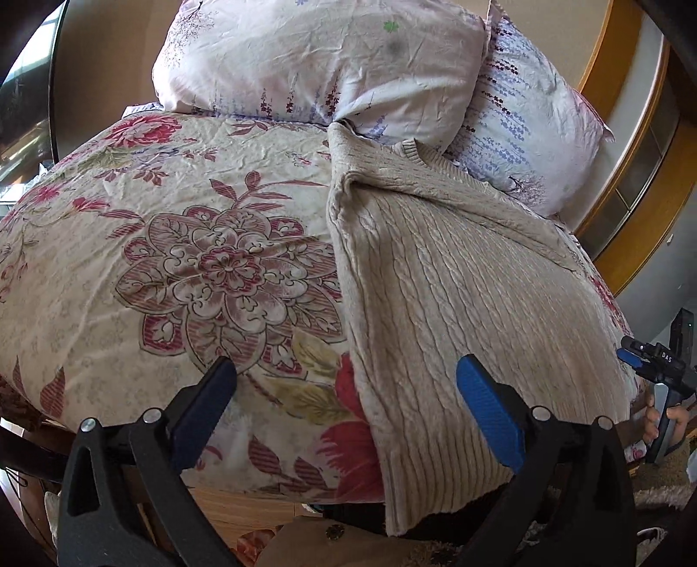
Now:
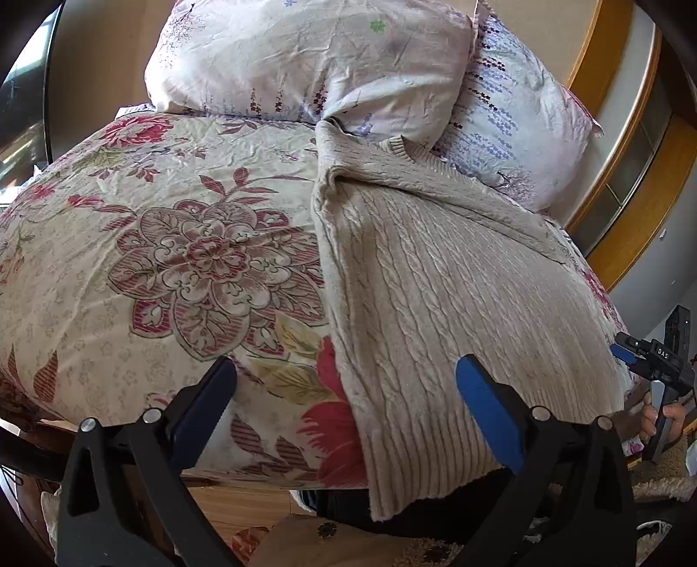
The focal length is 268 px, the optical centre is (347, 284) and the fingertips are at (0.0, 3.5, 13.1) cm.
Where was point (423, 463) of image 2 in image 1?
[438, 480]
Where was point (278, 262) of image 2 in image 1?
[294, 274]
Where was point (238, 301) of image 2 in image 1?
[253, 316]
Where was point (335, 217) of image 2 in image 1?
[351, 227]
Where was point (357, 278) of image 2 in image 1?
[376, 292]
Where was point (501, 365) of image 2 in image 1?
[515, 380]
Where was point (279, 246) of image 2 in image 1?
[294, 257]
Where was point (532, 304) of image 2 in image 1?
[544, 315]
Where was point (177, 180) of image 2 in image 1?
[186, 184]
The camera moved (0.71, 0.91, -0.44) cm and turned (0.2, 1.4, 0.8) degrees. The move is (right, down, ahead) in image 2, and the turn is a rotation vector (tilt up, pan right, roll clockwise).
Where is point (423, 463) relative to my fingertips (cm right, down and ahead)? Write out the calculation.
In image 1: (438, 480)
Lens distortion: too large to triangulate
Depth by eye ≈ 10.5 cm
Right of the camera ≈ 3.7 cm
Down from the camera ≈ 8.7 cm
From the fingertips = (right, down, depth) − fingertips = (3.7, 8.7, 10.5) − (0.0, 3.5, 13.1) = (3.7, 5.2, -2.6) cm
Between the fingers? no
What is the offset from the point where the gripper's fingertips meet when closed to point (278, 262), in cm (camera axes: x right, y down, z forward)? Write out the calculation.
In image 1: (294, 274)
Lens distortion: small
Without the rotation = (294, 274) rotated by (-0.2, -1.4, -0.8) degrees = (287, 276)
Shift in y = 276 − 262 = 14 px
Pixels from centre = 276 − 284 = -8 px
Depth = (focal length × move down − pixels from centre × move ahead) / shift = (268 × 0.91 − (-8) × (-0.44)) / 14 = (243.88 − 3.52) / 14 = 240.36 / 14 = 17.2 cm
Right of the camera = (x − centre x) × depth / focal length = (278 − 347) × 17.2 / 268 = -4.4 cm
Down from the camera = (y − centre y) × depth / focal length = (262 − 284) × 17.2 / 268 = -1.4 cm
From the fingertips = (right, down, depth) − fingertips = (-4.4, -1.4, 17.2) − (0.0, 3.5, 13.1) = (-4.4, -4.9, 4.1) cm
Between the fingers? no
